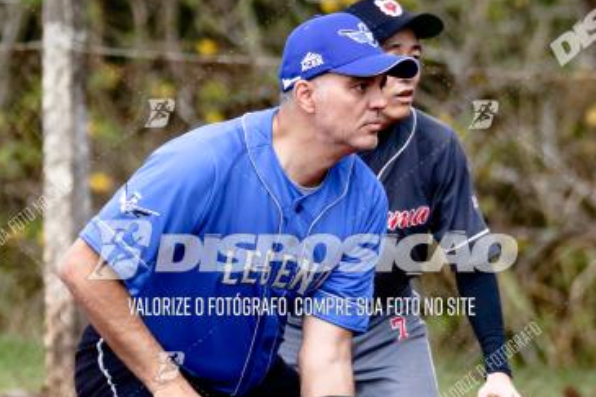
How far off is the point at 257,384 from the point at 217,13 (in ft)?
89.6

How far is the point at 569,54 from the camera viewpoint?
110 feet

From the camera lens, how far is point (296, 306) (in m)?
13.3

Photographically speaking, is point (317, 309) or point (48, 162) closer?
point (317, 309)

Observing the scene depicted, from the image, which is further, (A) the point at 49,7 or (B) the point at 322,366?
(A) the point at 49,7

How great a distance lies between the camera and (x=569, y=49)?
33076 mm

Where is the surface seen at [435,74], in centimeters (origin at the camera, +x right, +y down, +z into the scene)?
(90, -82, 3197)

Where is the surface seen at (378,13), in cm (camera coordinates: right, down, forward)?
(25, -57, 1491)

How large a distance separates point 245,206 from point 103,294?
523mm

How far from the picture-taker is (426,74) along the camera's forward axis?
1257 inches

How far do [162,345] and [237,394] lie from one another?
36 cm

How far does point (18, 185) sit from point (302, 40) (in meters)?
21.6

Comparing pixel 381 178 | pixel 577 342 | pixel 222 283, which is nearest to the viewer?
pixel 222 283

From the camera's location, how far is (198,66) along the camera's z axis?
32242 millimetres

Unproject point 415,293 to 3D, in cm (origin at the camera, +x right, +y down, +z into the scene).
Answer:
(39, 32, 1631)

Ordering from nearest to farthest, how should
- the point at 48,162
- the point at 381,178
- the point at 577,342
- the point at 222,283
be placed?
the point at 222,283
the point at 381,178
the point at 48,162
the point at 577,342

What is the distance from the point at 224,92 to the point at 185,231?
65.1ft

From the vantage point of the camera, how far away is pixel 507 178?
34.8m

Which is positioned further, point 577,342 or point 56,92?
point 577,342

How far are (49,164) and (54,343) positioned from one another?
106cm

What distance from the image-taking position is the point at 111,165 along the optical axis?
32984mm

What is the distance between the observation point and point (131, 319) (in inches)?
485

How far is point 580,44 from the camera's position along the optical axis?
32.6m
